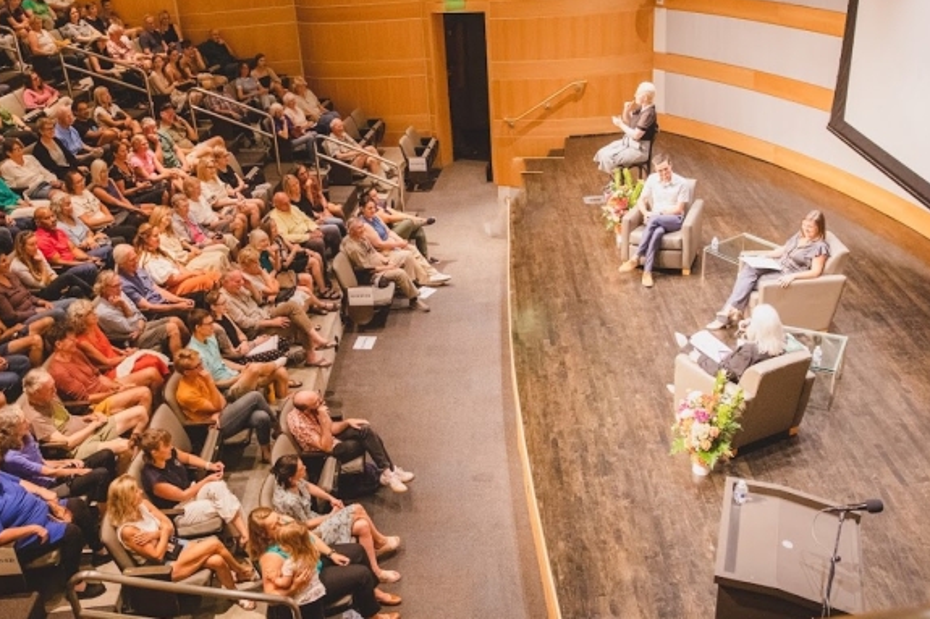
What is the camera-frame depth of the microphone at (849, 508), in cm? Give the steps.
Edges: (821, 509), (883, 509)
Real span across the line of sight: about 19.4 cm
Apparent span = 883 - 821 = 62 px
Focal length: about 880 px
Depth = focal length * real span / apparent span = 880 * 19.4 / 62 = 275.4 cm
